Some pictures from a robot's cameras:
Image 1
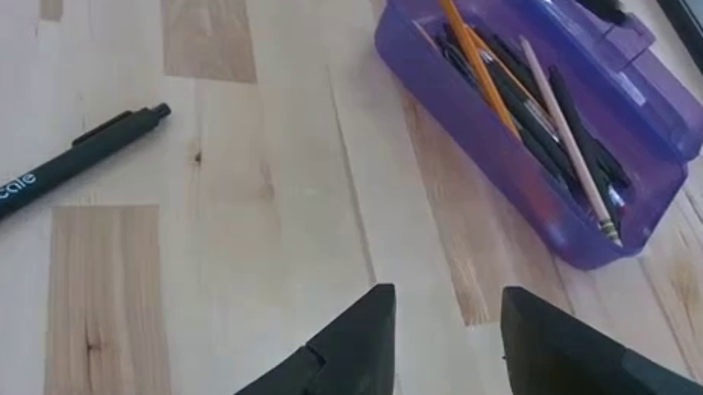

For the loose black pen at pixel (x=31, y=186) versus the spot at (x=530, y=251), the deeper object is the spot at (x=530, y=251).
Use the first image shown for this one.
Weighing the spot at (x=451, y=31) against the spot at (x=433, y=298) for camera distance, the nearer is the spot at (x=433, y=298).
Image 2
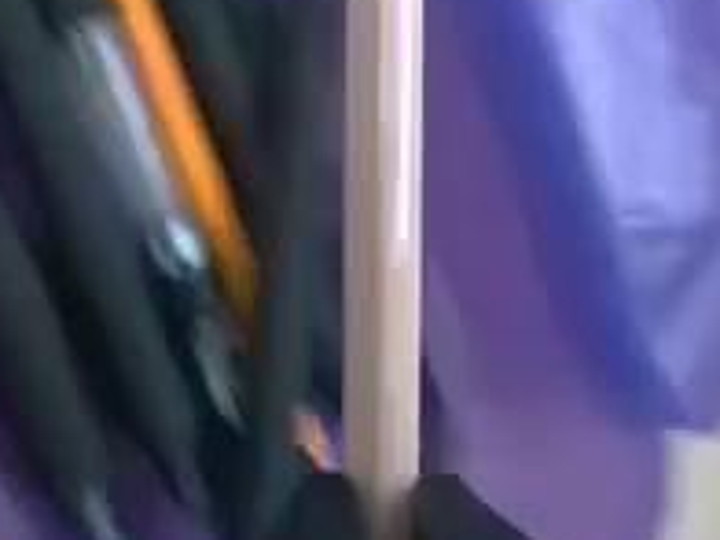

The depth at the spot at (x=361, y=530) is 0.093 m.
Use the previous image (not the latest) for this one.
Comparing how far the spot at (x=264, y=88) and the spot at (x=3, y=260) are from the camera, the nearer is the spot at (x=3, y=260).
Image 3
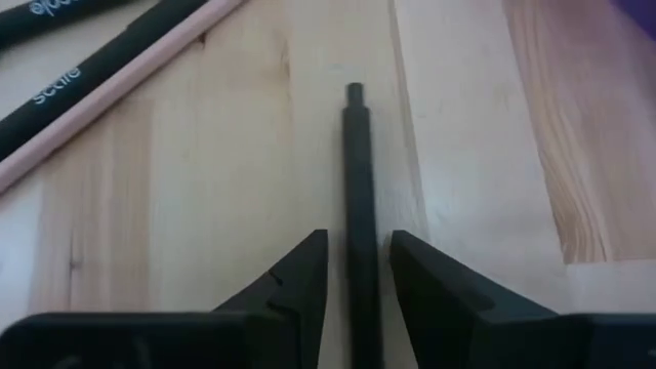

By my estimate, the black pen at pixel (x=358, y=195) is 0.101 m from the camera.
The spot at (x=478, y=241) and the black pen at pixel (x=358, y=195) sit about 0.040 m from each other.
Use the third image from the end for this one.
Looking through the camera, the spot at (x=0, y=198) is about 0.197 m away.
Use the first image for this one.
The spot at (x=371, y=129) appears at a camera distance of 0.293 m.
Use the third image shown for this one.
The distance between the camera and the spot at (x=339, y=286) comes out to 0.099 m.
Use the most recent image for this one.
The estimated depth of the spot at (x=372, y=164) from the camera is 0.103 m.
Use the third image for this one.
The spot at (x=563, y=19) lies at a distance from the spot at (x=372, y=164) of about 0.090 m.
